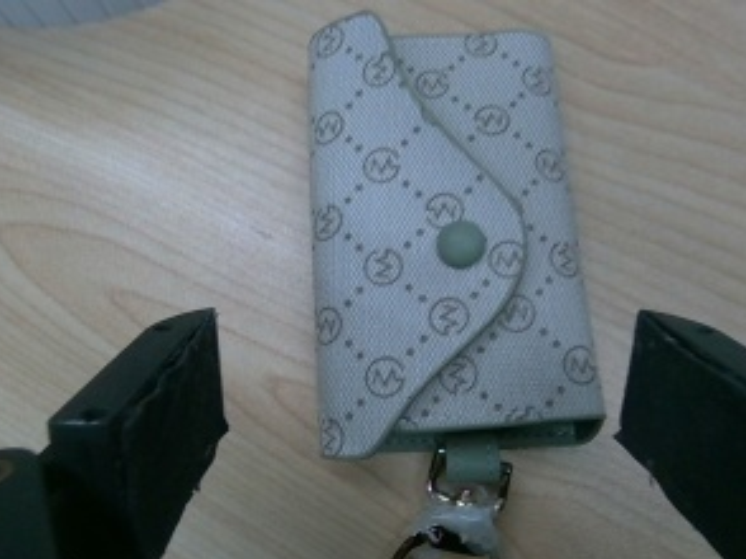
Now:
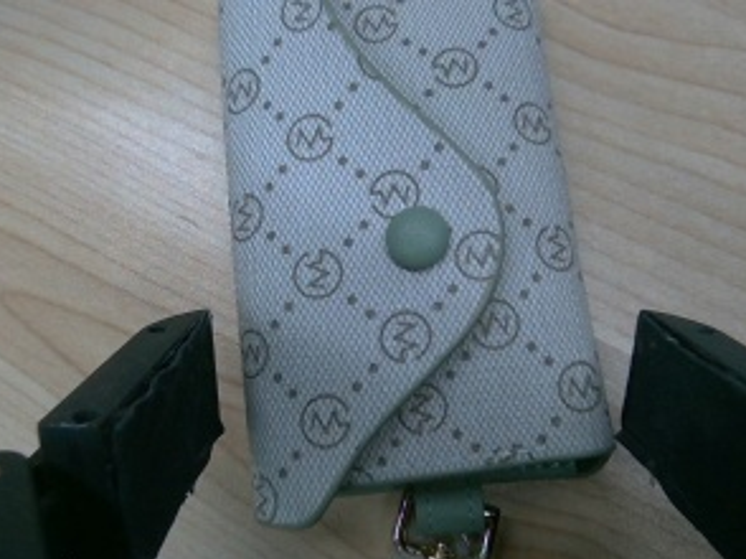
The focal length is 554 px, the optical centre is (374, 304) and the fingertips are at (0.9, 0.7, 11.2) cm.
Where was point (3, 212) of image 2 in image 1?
[113, 227]
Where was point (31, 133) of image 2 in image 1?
[136, 164]
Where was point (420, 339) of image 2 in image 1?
[460, 319]
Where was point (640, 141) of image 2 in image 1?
[625, 174]
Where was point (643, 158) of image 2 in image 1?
[627, 188]
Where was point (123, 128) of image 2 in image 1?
[212, 161]
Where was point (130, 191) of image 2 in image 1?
[218, 211]
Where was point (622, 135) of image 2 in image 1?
[611, 171]
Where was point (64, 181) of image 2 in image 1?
[164, 203]
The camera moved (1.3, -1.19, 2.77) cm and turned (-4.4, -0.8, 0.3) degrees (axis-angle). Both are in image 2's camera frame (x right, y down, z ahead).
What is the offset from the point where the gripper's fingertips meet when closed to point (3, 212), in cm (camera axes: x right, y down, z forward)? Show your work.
Match in image 1: (113, 227)
Lens distortion: small
With the camera's turn undone = (113, 227) rotated by (4.4, 0.8, -0.3) degrees = (118, 185)
Shift in x = 118 - 3 = 115 px
Pixels from centre = 118 - 374 = -256 px
Depth = (focal length · move right - pixels from centre · move ahead) / shift = (554 · 1.3 - (-256) · 2.77) / 115 = (720.2 - (-709.12)) / 115 = 1429.32 / 115 = 12.4 cm
Right of the camera = (x - centre x) · depth / focal length = (3 - 374) · 12.4 / 554 = -8.3 cm
Down from the camera = (y - centre y) · depth / focal length = (212 - 304) · 12.4 / 554 = -2.1 cm
Offset = (right, down, depth) - fingertips = (-8.3, -2.1, 12.4) - (0.9, 0.7, 11.2) = (-9.2, -2.8, 1.2) cm
Would closing now pinch that exact spot? no
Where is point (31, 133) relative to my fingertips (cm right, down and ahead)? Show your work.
Match in image 1: (136, 164)
Lens distortion: small
With the camera's turn undone = (136, 164) rotated by (4.4, 0.8, -0.3) degrees = (139, 120)
Shift in x = 139 - 31 = 108 px
Pixels from centre = 139 - 374 = -235 px
Depth = (focal length · move right - pixels from centre · move ahead) / shift = (554 · 1.3 - (-235) · 2.77) / 108 = (720.2 - (-650.95)) / 108 = 1371.15 / 108 = 12.7 cm
Right of the camera ≈ -8.0 cm
Down from the camera ≈ -4.0 cm
Offset = (right, down, depth) - fingertips = (-8.0, -4.0, 12.7) - (0.9, 0.7, 11.2) = (-8.9, -4.7, 1.5) cm
Would closing now pinch that exact spot? no
